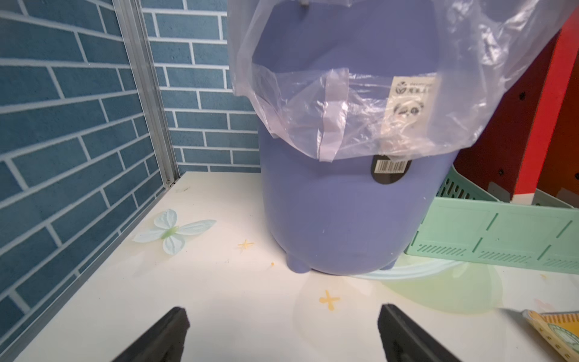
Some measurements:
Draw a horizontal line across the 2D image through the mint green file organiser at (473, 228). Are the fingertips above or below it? The fingertips appear below the mint green file organiser at (473, 228) in the 2D image.
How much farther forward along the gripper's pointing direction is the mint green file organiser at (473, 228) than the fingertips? 12.3 centimeters forward.
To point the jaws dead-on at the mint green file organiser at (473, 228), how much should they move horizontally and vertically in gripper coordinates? The gripper should go 21.5 centimeters to the right and 5.6 centimeters down.
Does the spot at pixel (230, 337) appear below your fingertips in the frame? Yes.
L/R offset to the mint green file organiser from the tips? Estimate: 21.5 centimeters to the right.
